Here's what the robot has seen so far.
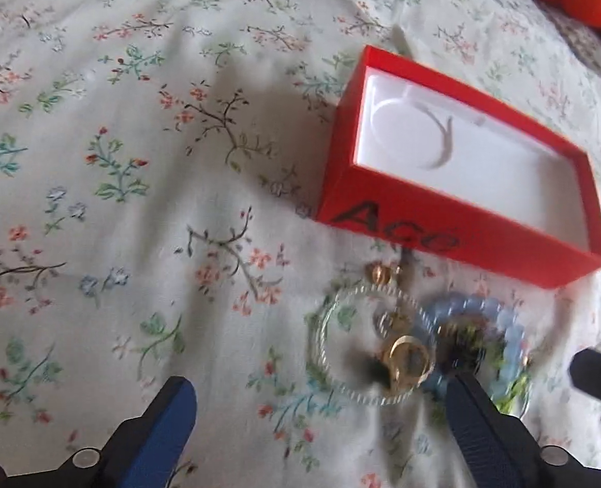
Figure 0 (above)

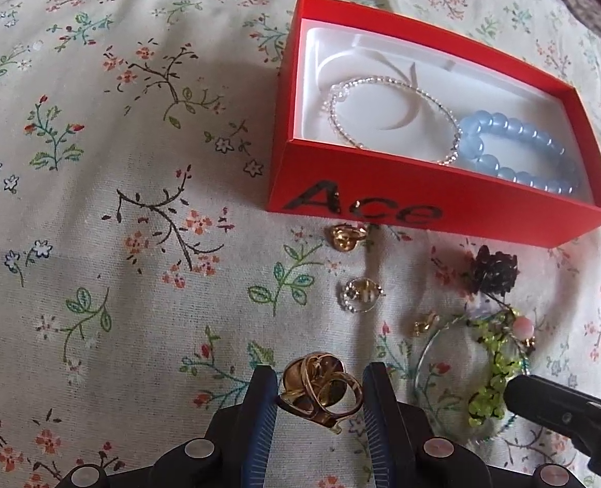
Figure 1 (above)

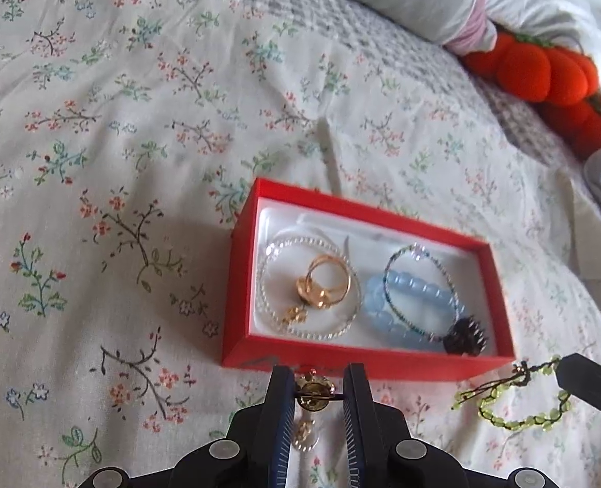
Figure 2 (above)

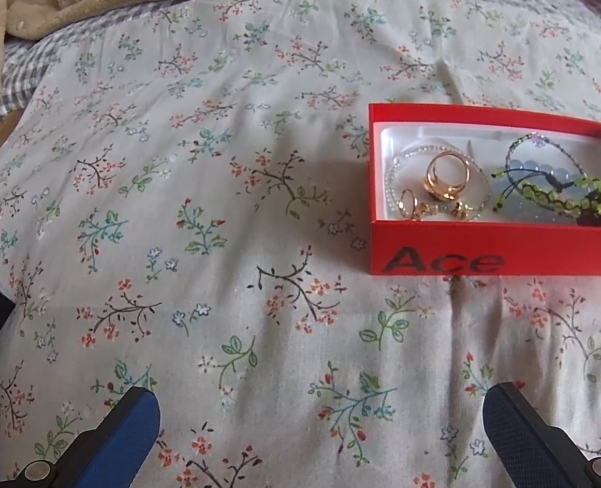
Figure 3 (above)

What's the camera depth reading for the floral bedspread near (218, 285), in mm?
227
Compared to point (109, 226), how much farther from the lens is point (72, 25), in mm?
261
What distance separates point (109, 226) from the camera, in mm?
265
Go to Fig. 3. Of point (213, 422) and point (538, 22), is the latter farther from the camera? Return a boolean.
True
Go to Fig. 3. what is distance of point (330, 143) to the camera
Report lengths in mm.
287
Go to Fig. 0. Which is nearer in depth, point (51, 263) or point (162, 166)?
point (51, 263)
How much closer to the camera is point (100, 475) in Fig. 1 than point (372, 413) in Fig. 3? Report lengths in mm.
115
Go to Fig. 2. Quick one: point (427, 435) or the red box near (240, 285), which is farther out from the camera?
point (427, 435)
